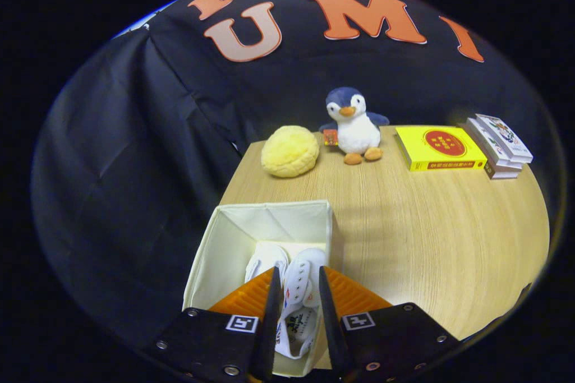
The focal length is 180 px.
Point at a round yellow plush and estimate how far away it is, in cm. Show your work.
Location: (291, 149)
Opposite edges: (261, 151), (318, 151)
Span in pixels = 318 - 261 = 57 px
True span ≈ 15.2 cm
Distance = focal length · true span / span in pixels = 180 · 15.2 / 57 = 48.0 cm
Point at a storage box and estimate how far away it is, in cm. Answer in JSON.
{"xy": [296, 225], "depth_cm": 29.6}
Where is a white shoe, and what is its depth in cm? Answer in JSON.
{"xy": [268, 257], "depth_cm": 34.5}
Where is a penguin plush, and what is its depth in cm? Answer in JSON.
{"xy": [358, 124], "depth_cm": 41.9}
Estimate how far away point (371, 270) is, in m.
0.30
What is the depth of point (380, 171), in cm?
44.8
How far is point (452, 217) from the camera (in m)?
0.30
